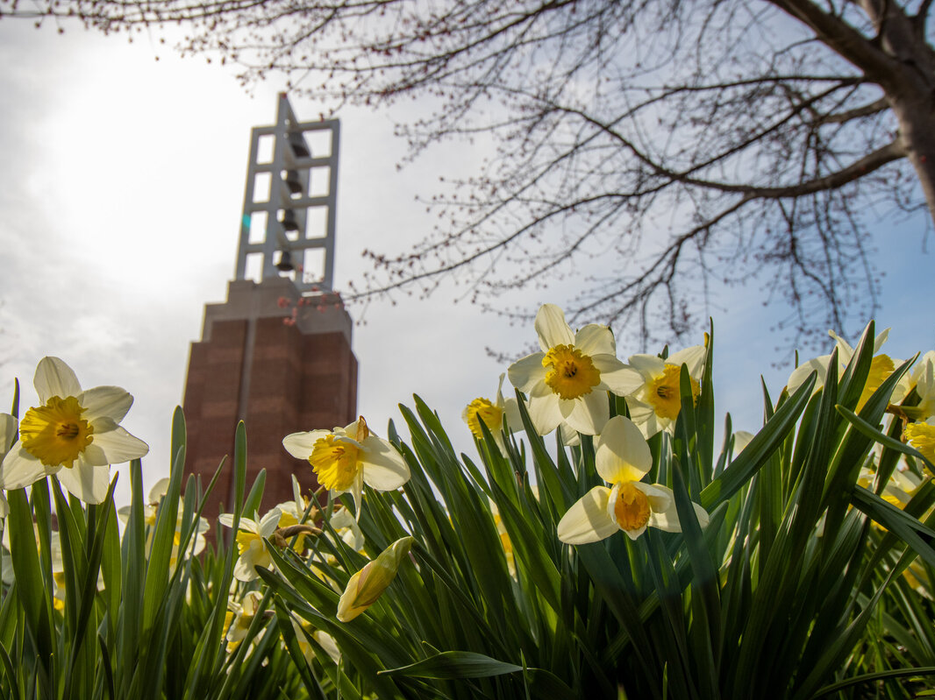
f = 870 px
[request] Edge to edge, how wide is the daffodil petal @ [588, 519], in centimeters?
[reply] Somewhere near 2.8 centimeters.
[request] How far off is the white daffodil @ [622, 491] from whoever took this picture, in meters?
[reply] 0.518 meters or so.
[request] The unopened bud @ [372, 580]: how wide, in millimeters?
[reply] That'd be about 19 millimeters.
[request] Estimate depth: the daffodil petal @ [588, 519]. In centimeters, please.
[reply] The daffodil petal @ [588, 519] sits about 51.6 centimeters away.
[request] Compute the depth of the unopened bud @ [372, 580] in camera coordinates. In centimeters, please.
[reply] It's roughly 51.6 centimeters from the lens.
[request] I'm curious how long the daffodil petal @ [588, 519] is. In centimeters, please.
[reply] About 4.1 centimeters.
